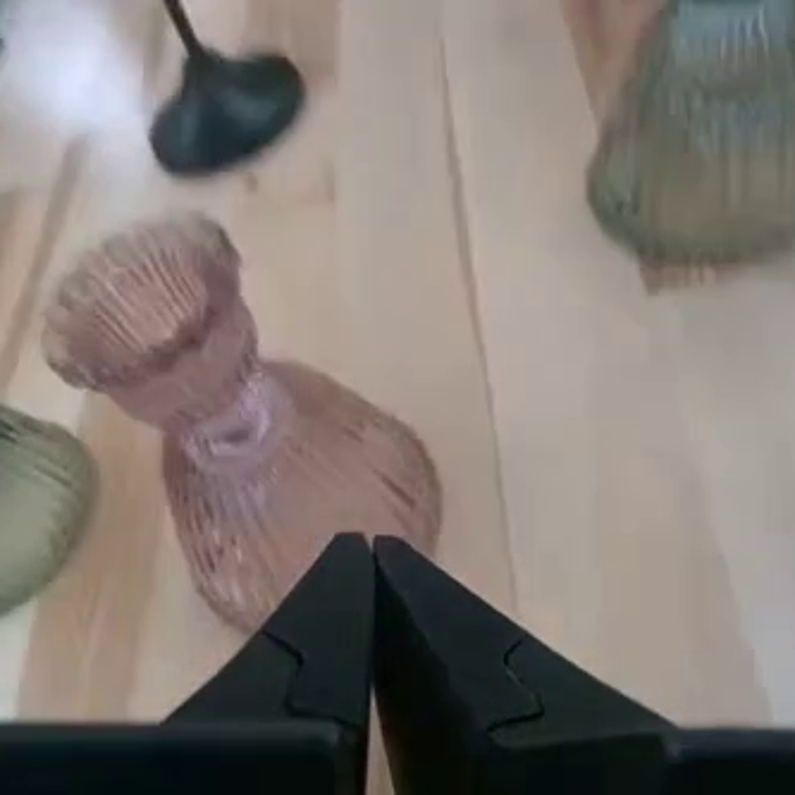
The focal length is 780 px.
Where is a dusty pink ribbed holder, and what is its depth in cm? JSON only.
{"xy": [299, 466], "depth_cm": 17.8}
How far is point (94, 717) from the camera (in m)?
0.198
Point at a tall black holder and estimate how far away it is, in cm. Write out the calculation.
Position in the image: (235, 106)
Opposite edges: (180, 88), (301, 101)
Apparent span = sqrt((301 - 180)^2 + (101 - 88)^2) = 122 px
Actual span ≈ 5.0 cm
Depth = focal length * actual span / apparent span = 780 * 5.0 / 122 = 32.0 cm
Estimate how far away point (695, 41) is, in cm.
18.2
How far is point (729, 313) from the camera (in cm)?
19.6
